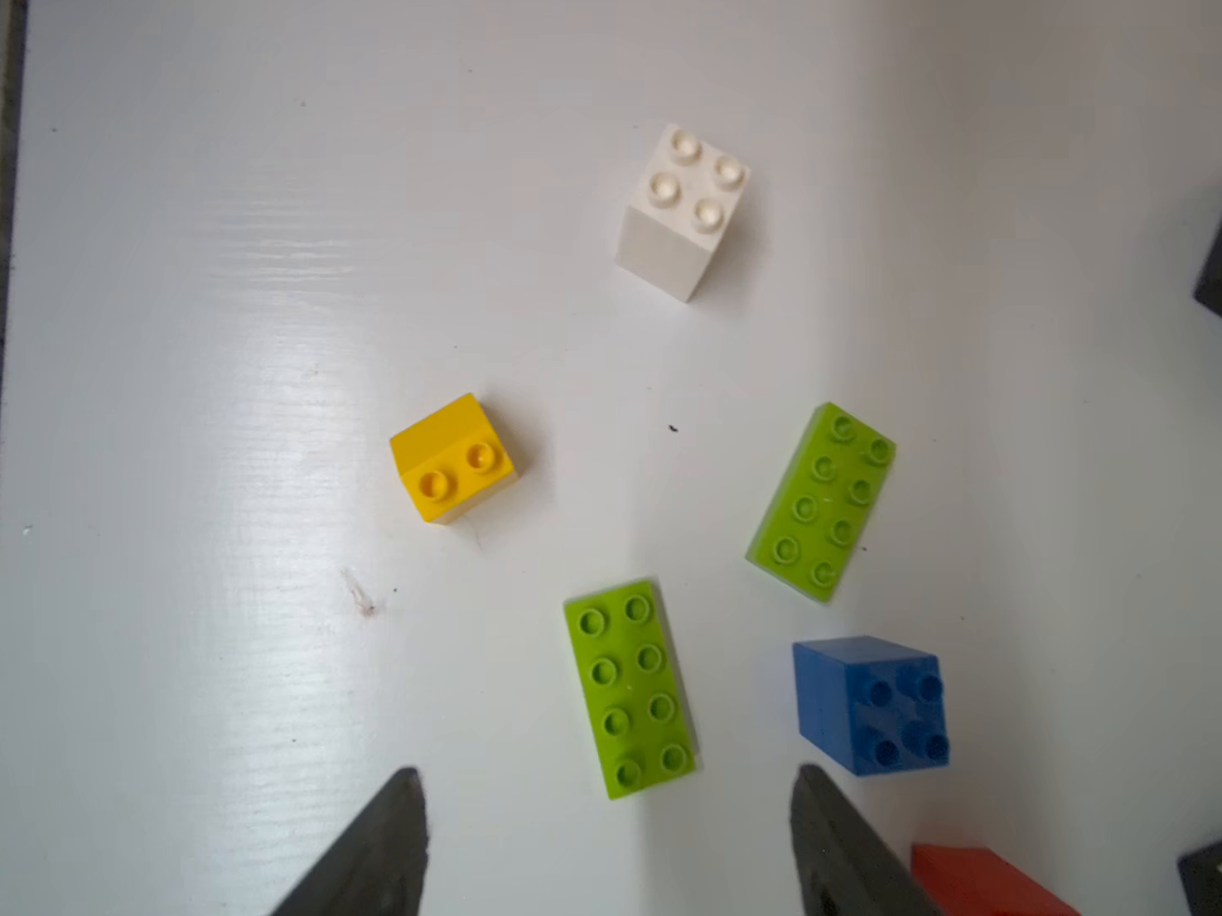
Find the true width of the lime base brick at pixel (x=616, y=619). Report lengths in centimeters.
Close to 3 cm.
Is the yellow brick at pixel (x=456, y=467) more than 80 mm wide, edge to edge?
no
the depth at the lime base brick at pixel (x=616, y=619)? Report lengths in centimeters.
Roughly 19 cm.
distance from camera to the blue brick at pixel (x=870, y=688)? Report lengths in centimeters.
The depth is 17 cm.
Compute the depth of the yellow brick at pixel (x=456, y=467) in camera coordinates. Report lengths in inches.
It's 7 in away.
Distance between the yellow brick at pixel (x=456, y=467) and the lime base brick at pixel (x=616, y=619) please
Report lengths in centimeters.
Close to 7 cm.
